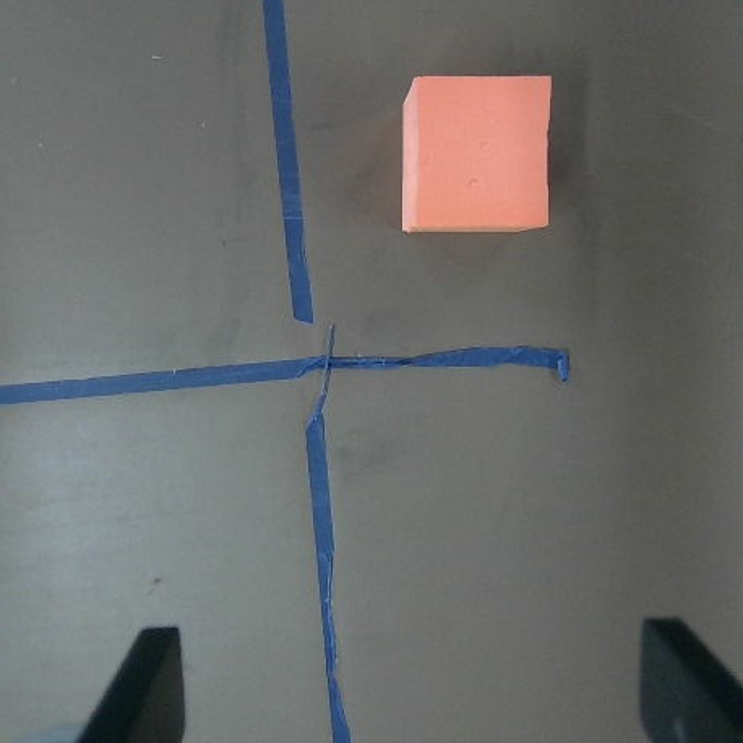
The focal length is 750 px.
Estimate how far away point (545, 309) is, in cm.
39.0
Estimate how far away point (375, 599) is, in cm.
41.4
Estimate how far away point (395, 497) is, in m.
0.405
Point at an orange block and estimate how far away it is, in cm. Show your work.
Location: (474, 163)
Endpoints: (476, 77), (476, 231)
Size in the image = 231 - 77 = 154 px
Physical size ~ 6.4 cm
Distance = focal length * physical size / size in the image = 750 * 6.4 / 154 = 31.2 cm
